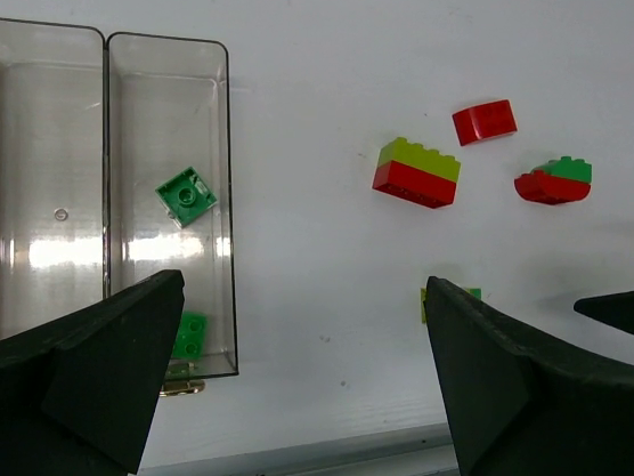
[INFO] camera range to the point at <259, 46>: 38 cm
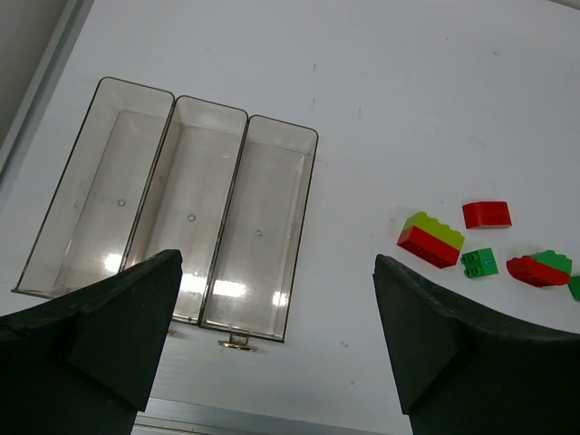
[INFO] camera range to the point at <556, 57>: 57 cm
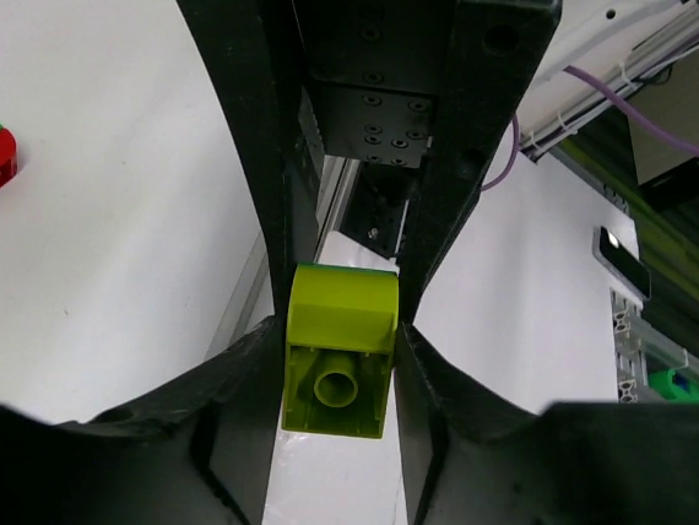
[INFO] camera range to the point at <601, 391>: 68 cm
